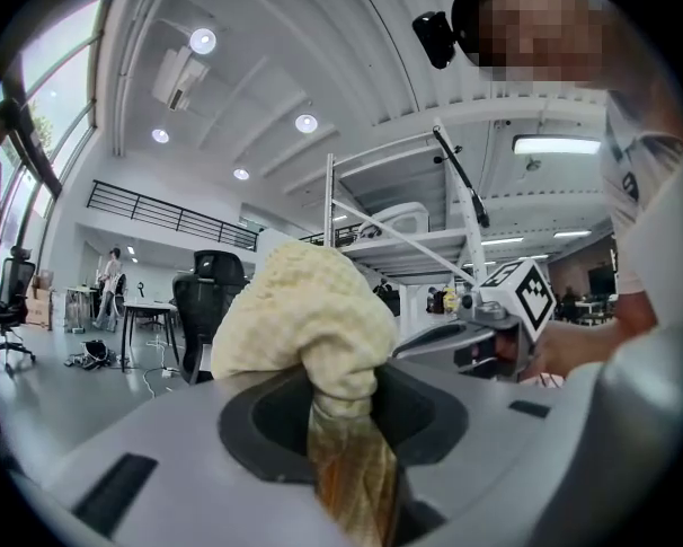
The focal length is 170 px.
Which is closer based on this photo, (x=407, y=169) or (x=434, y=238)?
(x=434, y=238)

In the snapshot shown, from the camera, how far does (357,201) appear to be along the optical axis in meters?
1.101

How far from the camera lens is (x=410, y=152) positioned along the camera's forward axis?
2.188 feet

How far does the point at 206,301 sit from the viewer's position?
30.66 inches

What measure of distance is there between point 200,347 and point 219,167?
7.288m

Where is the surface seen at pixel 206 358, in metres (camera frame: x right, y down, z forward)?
(-0.747, 0.474, 0.740)

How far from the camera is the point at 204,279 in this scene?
0.758 meters

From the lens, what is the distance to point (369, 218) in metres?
0.673

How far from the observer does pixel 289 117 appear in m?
3.818

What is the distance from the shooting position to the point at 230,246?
17.800 ft

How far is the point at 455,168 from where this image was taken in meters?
0.511

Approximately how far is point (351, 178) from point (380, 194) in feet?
0.783

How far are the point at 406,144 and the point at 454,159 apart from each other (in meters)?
0.252

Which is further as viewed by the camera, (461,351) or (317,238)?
(317,238)

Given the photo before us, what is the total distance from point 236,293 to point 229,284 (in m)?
0.062

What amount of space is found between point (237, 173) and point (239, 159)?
3.461 ft

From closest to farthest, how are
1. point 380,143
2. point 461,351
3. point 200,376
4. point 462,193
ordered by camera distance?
1. point 461,351
2. point 462,193
3. point 200,376
4. point 380,143

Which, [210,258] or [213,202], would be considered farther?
[213,202]

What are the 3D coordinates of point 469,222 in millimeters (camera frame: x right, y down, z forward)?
(428, -169, 478)

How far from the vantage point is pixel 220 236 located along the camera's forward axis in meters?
5.208

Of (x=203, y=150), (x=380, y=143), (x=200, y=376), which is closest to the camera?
(x=200, y=376)

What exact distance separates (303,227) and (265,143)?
4.470 meters

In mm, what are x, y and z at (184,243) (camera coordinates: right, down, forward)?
(-4933, -947, 4144)
